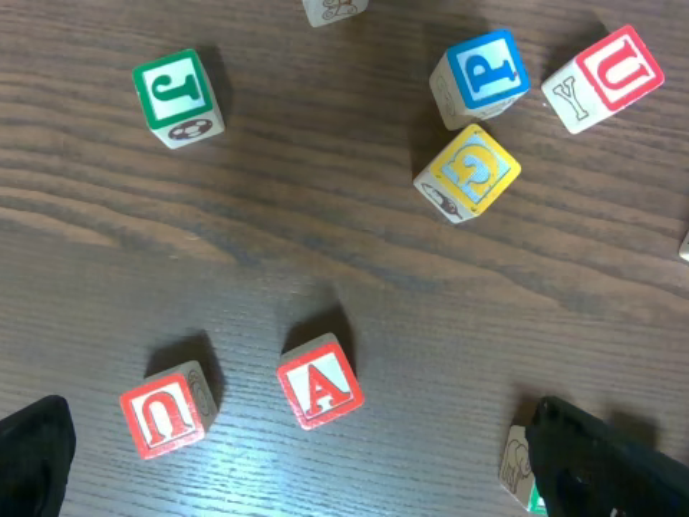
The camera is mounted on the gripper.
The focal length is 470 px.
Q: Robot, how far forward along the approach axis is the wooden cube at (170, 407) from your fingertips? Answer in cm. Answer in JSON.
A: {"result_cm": 8.0}
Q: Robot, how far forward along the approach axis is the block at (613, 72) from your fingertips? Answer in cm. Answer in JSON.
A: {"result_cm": 14.6}
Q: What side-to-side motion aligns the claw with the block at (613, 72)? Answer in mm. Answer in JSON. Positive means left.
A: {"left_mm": -138}
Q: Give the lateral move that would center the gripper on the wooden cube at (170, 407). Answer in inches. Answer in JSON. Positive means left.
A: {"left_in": 2.1}
